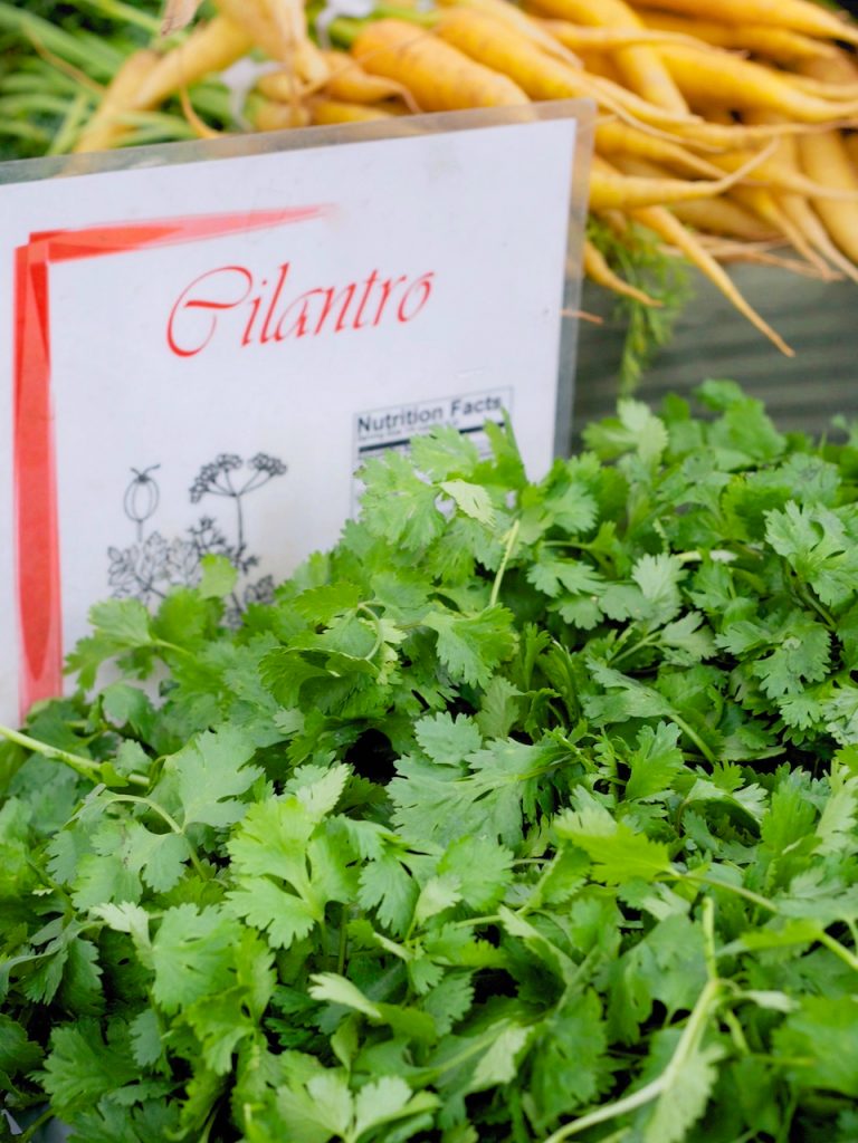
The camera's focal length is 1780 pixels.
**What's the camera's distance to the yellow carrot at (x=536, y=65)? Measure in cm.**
about 84.5cm

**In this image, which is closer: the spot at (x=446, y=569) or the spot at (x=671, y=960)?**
the spot at (x=671, y=960)

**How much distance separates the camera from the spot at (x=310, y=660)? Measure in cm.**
about 60.9cm

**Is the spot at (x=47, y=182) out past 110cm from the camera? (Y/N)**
N

